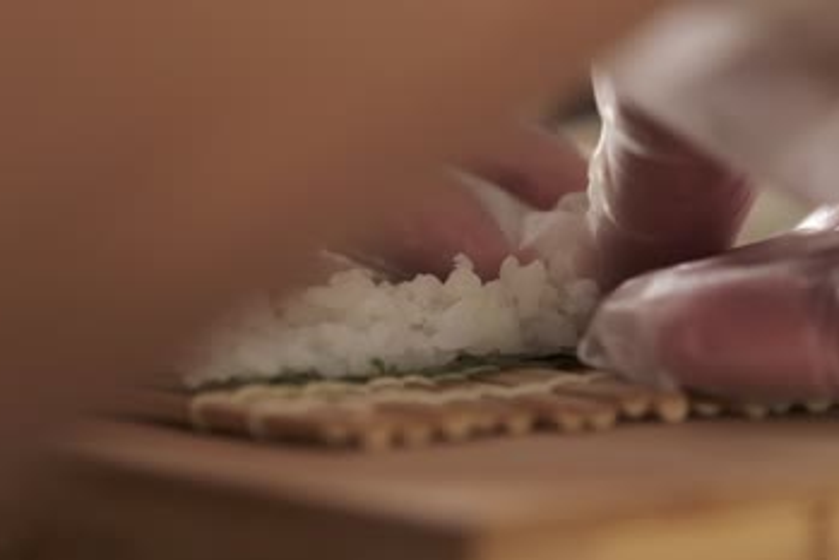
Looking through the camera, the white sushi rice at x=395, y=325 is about 47.3 cm away.
